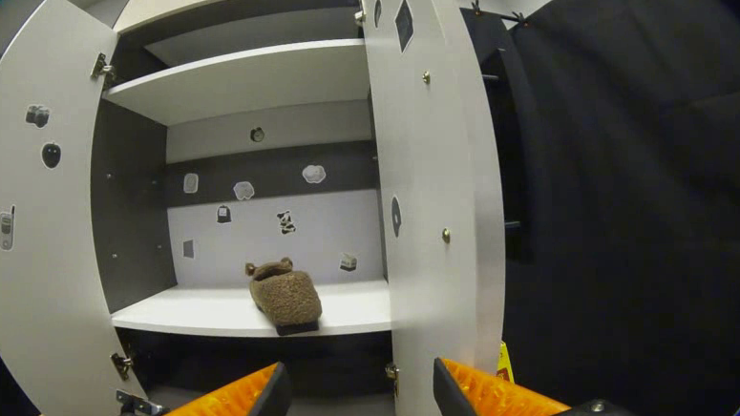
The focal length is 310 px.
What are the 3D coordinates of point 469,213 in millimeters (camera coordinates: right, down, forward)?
(40, 2, 118)

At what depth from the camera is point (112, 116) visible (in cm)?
38.8

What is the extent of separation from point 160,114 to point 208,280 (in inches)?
17.73

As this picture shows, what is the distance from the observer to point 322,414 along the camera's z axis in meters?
0.38

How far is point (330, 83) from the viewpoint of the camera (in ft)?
1.81

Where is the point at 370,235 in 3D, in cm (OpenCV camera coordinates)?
(0.2, 6.9, 67.7)

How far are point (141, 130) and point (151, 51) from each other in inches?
8.27

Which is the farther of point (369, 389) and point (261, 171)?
point (261, 171)

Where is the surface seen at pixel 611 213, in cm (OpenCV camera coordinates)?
(65.5, 0.6, 63.5)

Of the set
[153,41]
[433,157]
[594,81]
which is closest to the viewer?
[433,157]

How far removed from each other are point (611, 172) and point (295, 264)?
865 millimetres

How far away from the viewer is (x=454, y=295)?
0.14m

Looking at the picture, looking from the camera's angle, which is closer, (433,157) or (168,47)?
(433,157)

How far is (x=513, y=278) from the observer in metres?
0.80

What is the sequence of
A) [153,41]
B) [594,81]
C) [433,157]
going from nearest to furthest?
[433,157]
[153,41]
[594,81]

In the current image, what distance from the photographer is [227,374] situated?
0.49 meters

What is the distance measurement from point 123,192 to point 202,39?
393mm

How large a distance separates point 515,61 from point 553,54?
5.86 inches

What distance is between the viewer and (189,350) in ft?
1.84

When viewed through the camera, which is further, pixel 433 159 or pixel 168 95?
pixel 168 95

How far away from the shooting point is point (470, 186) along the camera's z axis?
4.54 inches

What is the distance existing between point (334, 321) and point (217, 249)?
40.2 cm

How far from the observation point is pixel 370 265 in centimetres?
67.5
